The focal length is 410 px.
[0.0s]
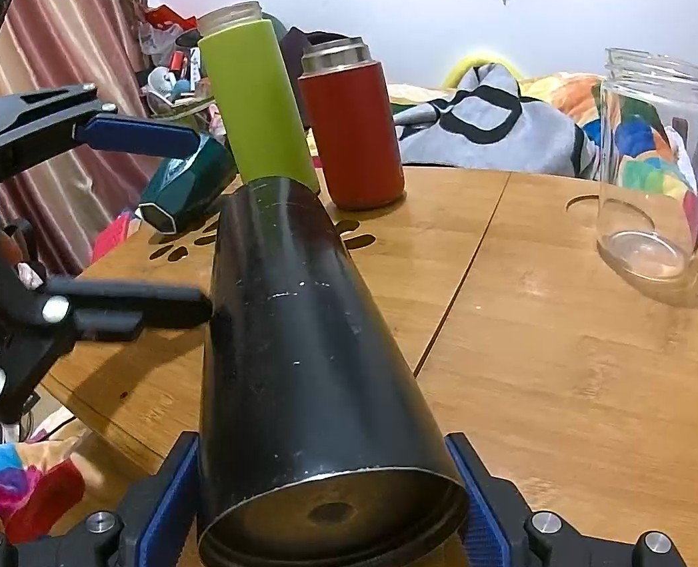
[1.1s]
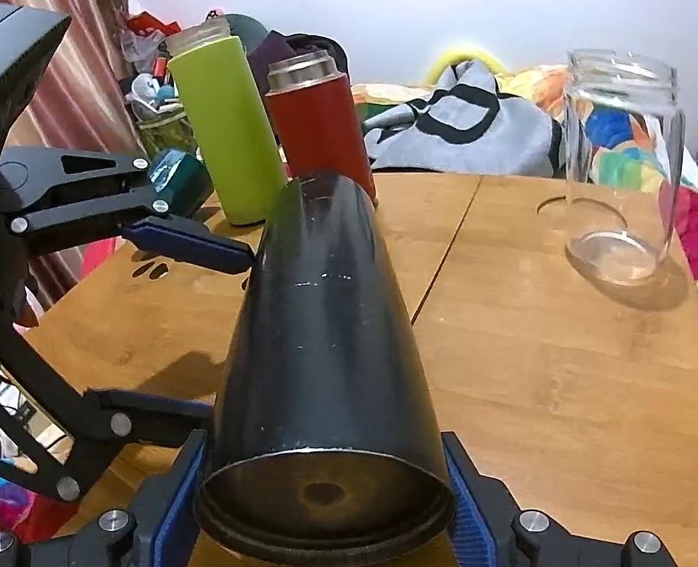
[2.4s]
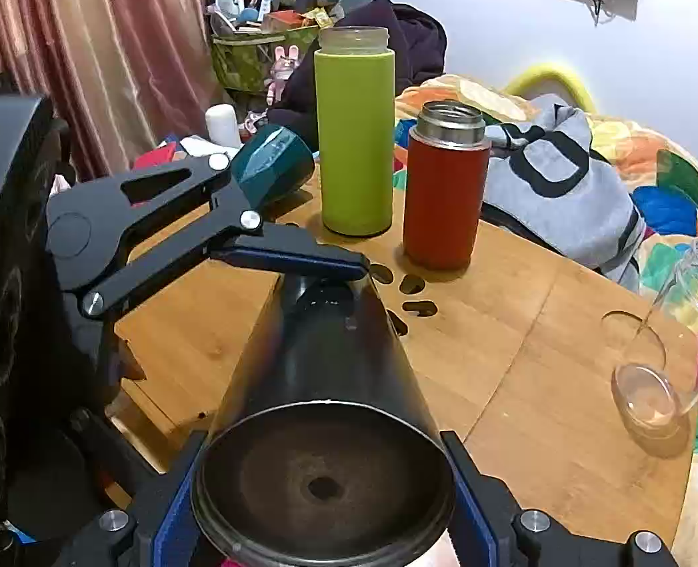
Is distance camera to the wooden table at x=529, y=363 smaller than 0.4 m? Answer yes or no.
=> yes
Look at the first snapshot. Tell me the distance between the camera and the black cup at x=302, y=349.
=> 0.093 m
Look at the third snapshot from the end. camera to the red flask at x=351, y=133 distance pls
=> 0.275 m
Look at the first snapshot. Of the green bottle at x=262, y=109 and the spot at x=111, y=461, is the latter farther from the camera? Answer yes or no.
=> no
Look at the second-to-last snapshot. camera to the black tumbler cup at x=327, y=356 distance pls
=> 0.093 m
